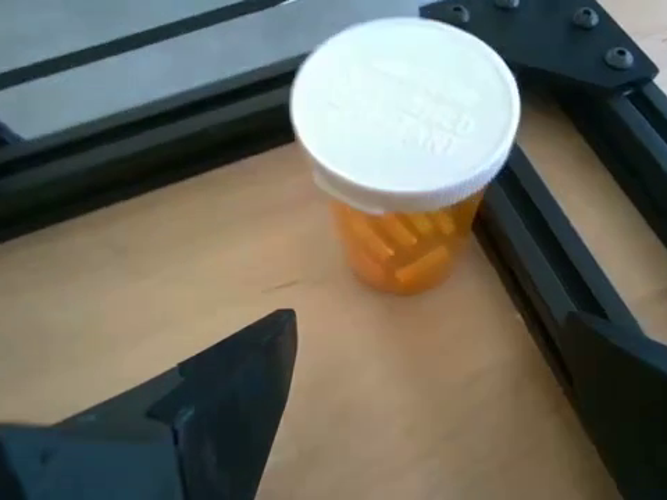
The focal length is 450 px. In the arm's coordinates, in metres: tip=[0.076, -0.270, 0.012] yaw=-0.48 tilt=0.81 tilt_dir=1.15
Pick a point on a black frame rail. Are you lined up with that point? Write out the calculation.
Black frame rail: pixel (659, 209)
Going straight down, the gripper lands at: (431, 348)
Error right in the picture ≈ 0.076 m
Error up in the picture ≈ 0.043 m
Picture right, in the arm's axes = (cos(yaw), sin(yaw)) = (cos(-0.48), sin(-0.48)) = (0.887, -0.462)
Picture up, in the arm's axes = (-sin(yaw), cos(yaw)) = (0.462, 0.887)
Move = error right × picture right + error up × picture up = 0.076 × (0.887, -0.462) + 0.043 × (0.462, 0.887) = (0.087, 0.003) m
Target = tip + move = (0.076, -0.270) + (0.087, 0.003) = (0.163, -0.267) m
Length of the move = √(0.087² + 0.003²) = 0.087 m
Lined up (within 0.02 m)? 0.087 ≥ 0.02, so no
